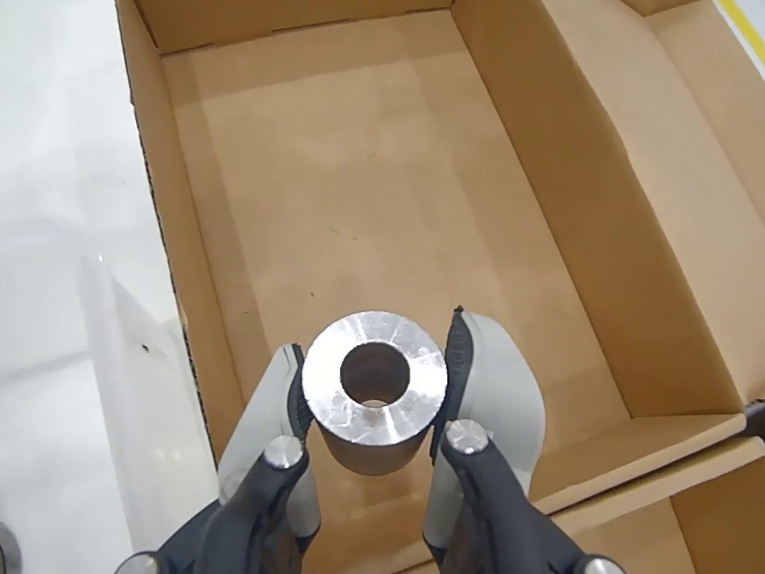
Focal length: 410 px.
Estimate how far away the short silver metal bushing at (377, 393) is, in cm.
10.7
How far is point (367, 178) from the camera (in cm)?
24.6
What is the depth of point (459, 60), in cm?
27.3
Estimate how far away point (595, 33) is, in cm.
23.1
